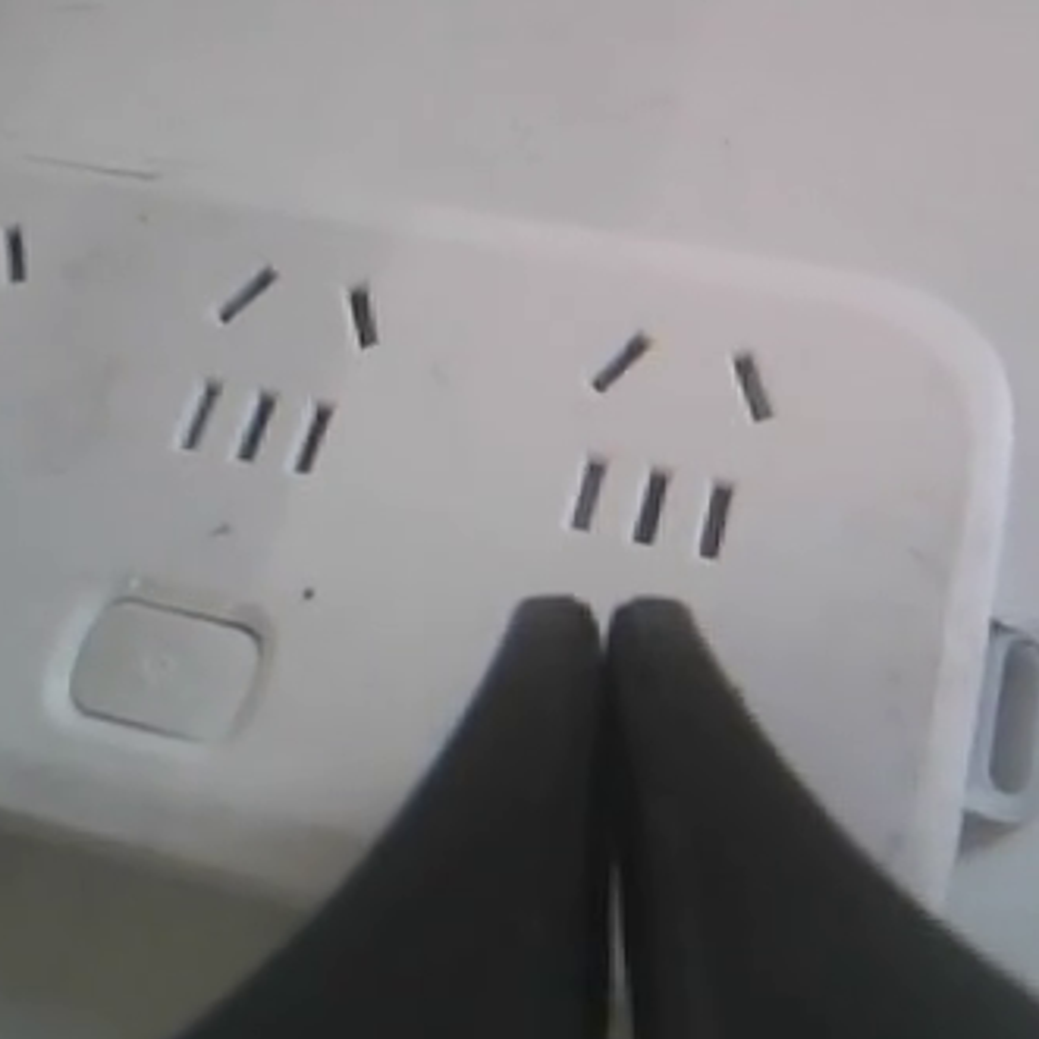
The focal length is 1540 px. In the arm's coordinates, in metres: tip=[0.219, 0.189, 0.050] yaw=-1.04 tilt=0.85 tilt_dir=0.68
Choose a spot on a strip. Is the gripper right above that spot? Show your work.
Strip: at (353, 491)
Where the gripper would land: (624, 832)
Gap right in the picture ≈ -0.020 m
Gap up in the picture ≈ 0.025 m
Picture right, in the arm's axes = (cos(yaw), sin(yaw)) = (cos(-1.04), sin(-1.04)) = (0.506, -0.862)
Picture up, in the arm's axes = (-sin(yaw), cos(yaw)) = (0.862, 0.506)
Move = gap right × picture right + gap up × picture up = -0.020 × (0.506, -0.862) + 0.025 × (0.862, 0.506) = (0.011, 0.030) m
New position = tip + move = (0.219, 0.189) + (0.011, 0.030) = (0.230, 0.219) m
Distance to move = √(0.011² + 0.030²) = 0.032 m
Lined up (within 0.02 m)? 0.032 ≥ 0.02, so no
